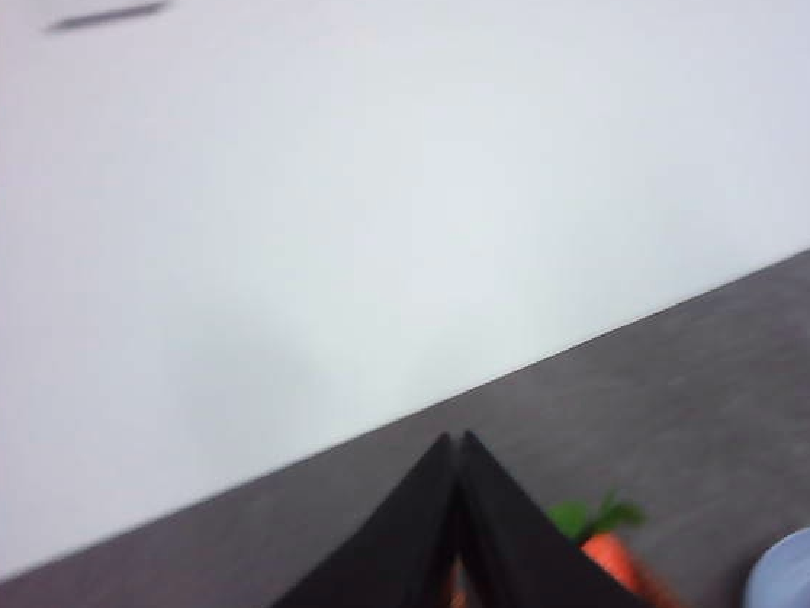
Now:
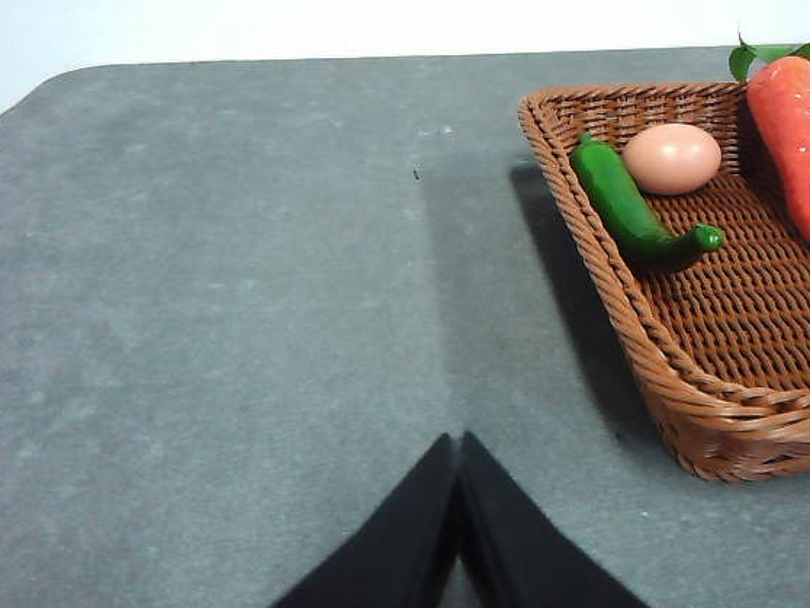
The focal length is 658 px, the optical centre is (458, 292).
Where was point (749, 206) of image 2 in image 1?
out of view
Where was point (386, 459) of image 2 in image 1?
out of view
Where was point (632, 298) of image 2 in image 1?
out of view
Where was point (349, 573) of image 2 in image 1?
on the gripper
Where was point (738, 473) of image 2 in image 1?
out of view
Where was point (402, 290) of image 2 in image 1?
out of view
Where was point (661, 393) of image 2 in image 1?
out of view
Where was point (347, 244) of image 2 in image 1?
out of view
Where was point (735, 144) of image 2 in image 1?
hidden
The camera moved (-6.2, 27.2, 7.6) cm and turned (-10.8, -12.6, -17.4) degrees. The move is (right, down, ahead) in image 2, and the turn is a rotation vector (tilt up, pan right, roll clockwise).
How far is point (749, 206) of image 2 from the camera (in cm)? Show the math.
Same point in image 1: out of view, so can't triangulate
Depth by eye ≈ 40.7 cm
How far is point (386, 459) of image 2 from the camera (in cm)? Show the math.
Same point in image 1: out of view, so can't triangulate
Depth by eye ≈ 26.5 cm
